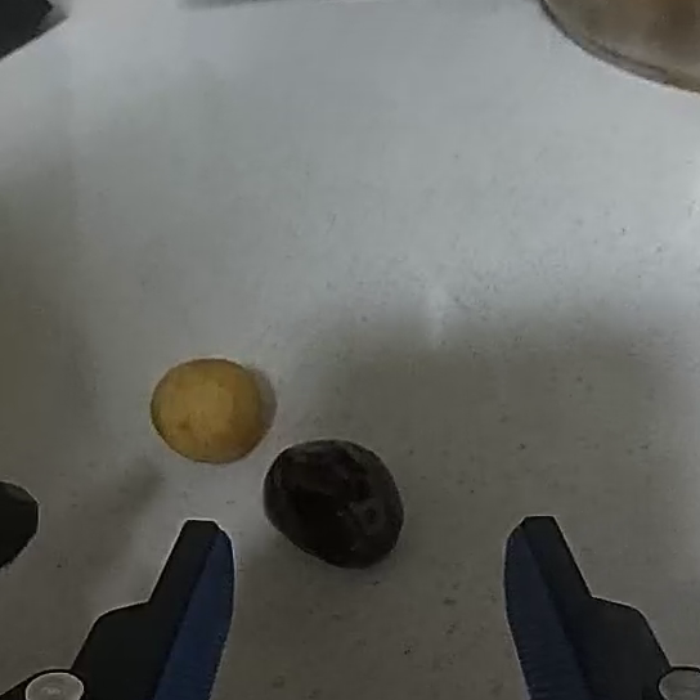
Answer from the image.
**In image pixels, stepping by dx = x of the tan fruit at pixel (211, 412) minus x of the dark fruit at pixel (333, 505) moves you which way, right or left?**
Left

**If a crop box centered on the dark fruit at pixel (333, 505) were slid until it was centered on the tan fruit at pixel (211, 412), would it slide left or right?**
Left

